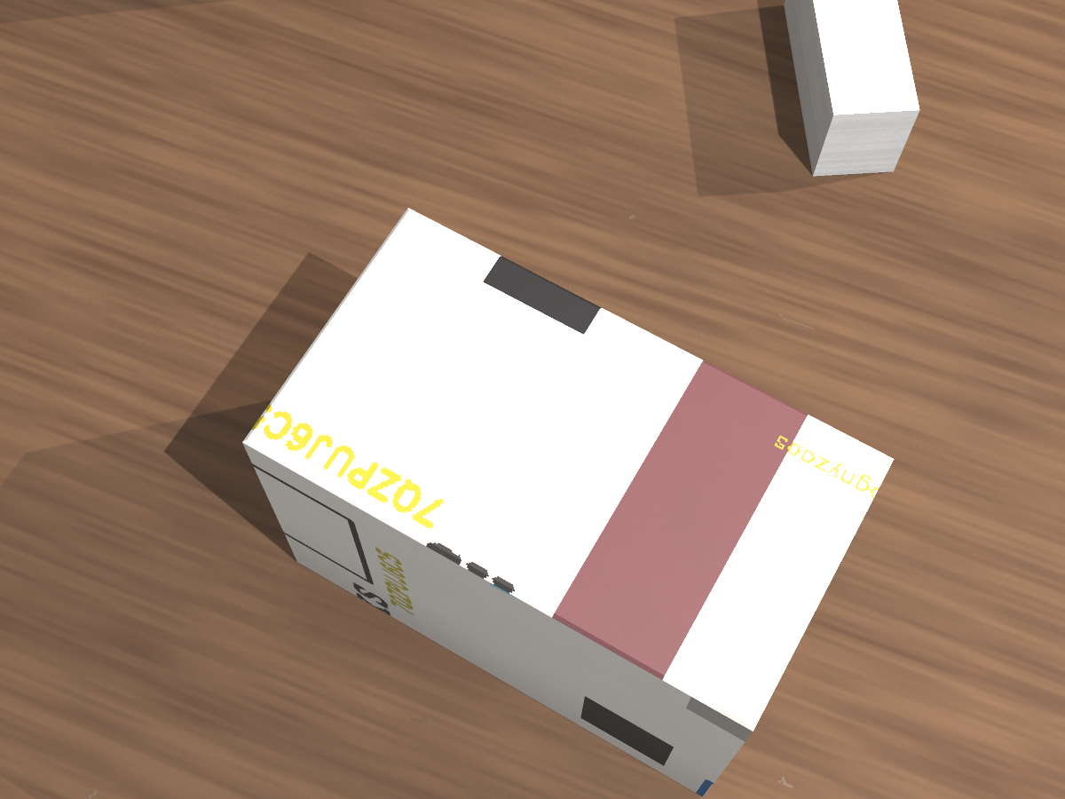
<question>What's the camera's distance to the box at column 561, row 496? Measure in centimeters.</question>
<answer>29.7</answer>
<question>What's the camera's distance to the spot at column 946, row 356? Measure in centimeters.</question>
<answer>40.1</answer>
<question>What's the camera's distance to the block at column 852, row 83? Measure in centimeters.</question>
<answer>39.9</answer>
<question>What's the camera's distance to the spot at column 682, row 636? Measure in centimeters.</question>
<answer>28.6</answer>
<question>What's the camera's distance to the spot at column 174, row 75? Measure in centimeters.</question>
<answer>43.5</answer>
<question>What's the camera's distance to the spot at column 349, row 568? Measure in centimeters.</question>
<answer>35.0</answer>
